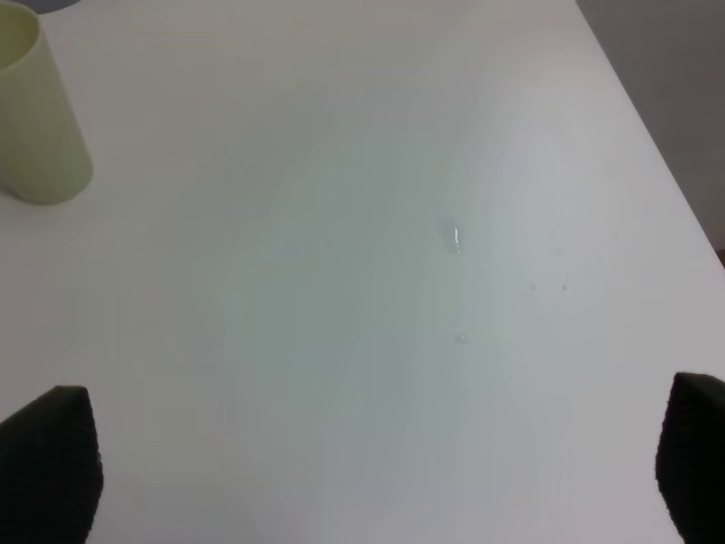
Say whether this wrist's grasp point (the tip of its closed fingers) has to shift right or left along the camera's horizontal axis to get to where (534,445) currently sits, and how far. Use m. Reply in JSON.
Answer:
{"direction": "right", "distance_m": 0.087}

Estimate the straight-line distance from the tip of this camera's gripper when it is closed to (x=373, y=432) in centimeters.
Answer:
24.9

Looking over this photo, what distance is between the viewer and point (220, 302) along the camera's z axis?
0.42 meters

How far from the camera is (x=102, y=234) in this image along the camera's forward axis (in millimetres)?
449

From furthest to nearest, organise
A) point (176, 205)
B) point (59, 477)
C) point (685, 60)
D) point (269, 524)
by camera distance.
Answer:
point (685, 60) → point (176, 205) → point (269, 524) → point (59, 477)

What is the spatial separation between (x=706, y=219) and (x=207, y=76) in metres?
0.81

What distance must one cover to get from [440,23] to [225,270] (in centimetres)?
31.5

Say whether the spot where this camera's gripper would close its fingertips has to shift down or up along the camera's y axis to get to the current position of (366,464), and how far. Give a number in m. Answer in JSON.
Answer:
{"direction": "down", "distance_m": 0.066}

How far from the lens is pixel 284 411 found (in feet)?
1.22

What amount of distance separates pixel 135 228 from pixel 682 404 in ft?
1.30

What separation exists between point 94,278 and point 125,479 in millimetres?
137

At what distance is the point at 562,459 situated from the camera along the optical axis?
356mm

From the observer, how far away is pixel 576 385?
0.38m

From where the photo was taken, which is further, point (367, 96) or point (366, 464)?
point (367, 96)

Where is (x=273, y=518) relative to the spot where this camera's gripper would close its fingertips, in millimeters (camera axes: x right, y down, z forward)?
(-47, 88, 216)

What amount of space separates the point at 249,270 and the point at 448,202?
0.14 metres

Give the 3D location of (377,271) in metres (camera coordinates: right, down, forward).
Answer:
(0.011, -0.003, 0.429)

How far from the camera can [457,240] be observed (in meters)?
0.45

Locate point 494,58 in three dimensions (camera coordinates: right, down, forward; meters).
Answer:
(0.111, -0.180, 0.567)

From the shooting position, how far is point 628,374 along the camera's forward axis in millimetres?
387

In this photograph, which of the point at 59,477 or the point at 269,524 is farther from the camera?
the point at 269,524

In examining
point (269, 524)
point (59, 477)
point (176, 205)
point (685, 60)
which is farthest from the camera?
point (685, 60)

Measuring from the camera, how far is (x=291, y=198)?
469 mm

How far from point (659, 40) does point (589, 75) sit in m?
0.28

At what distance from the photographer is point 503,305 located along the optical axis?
414mm

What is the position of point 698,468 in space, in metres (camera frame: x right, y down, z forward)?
(0.054, 0.031, 0.110)

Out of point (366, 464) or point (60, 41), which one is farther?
point (60, 41)
